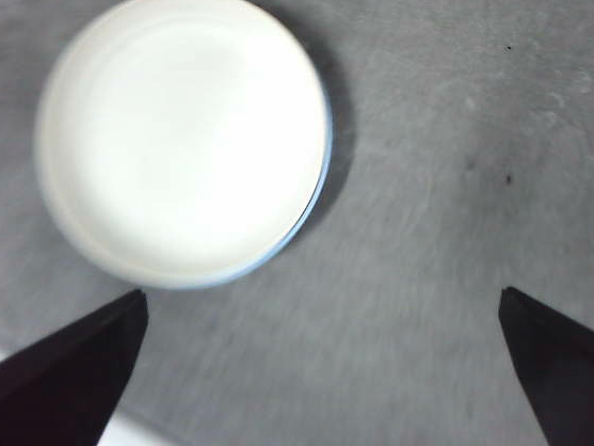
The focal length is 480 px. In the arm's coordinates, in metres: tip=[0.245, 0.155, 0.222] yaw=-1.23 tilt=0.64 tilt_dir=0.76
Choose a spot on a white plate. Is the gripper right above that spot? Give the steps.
White plate: at (181, 138)
Spot straight below the gripper: (410, 294)
Gap right in the image ≈ -0.159 m
Gap up in the image ≈ 0.108 m
Image right, in the arm's axes = (cos(yaw), sin(yaw)) = (cos(-1.23), sin(-1.23)) = (0.334, -0.942)
Image up, in the arm's axes = (-sin(yaw), cos(yaw)) = (0.942, 0.334)
Move = gap right * image right + gap up * image up = -0.159 * (0.334, -0.942) + 0.108 * (0.942, 0.334) = (0.049, 0.186) m
Target = tip + move = (0.245, 0.155) + (0.049, 0.186) = (0.294, 0.341) m
Length of the move = sqrt(0.049^2 + 0.186^2) = 0.192 m
Lined up (within 0.02 m)? 0.192 >= 0.02, so no
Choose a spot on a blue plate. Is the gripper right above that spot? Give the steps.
Blue plate: at (314, 194)
Spot straight below the gripper: (410, 294)
Gap right in the image ≈ -0.055 m
Gap up in the image ≈ 0.061 m
Image right, in the arm's axes = (cos(yaw), sin(yaw)) = (cos(-1.23), sin(-1.23)) = (0.334, -0.942)
Image up, in the arm's axes = (-sin(yaw), cos(yaw)) = (0.942, 0.334)
Move = gap right * image right + gap up * image up = -0.055 * (0.334, -0.942) + 0.061 * (0.942, 0.334) = (0.039, 0.072) m
Target = tip + move = (0.245, 0.155) + (0.039, 0.072) = (0.284, 0.227) m
Length of the move = sqrt(0.039^2 + 0.072^2) = 0.082 m
Lined up (within 0.02 m)? 0.082 >= 0.02, so no
